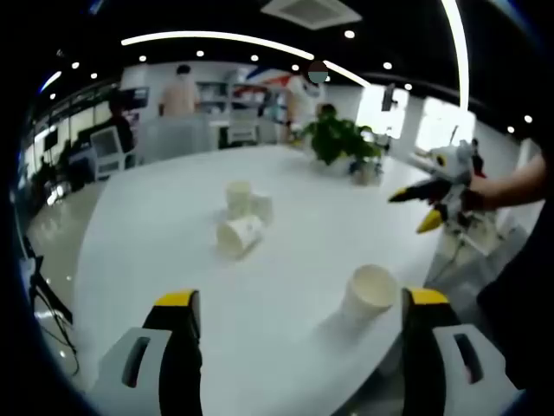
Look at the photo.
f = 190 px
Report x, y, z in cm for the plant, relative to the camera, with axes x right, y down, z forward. (15.8, -31.7, 70.4)
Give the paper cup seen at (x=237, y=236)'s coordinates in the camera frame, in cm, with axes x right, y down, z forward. (-11.3, 4.3, 33.5)
